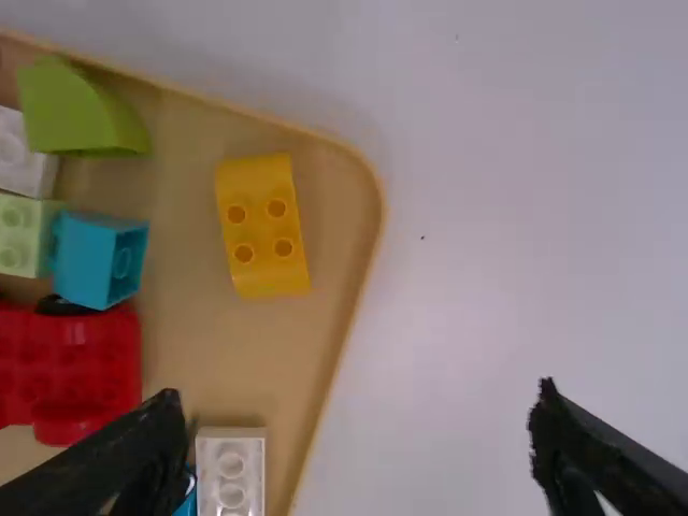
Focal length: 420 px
Looking at this photo, what's the depth of the green block located at x=72, y=115? Reply in plain English.
Answer:
The green block located at x=72, y=115 sits about 15.0 centimetres away.
Based on the wrist camera, what up or down move of the end effector aligns it with the green block located at x=72, y=115? Reply in plain English.
Answer:
Approximately 5.4 centimetres up.
Is the tan tray located at x=249, y=362 at a distance of less than 5.1 centimetres from the tips of the gripper fingers? Write 1 for yes and 0 for no.
Answer:
0
Looking down from my wrist, is the green block located at x=72, y=115 off to my left? Write 1 for yes and 0 for no.
Answer:
1
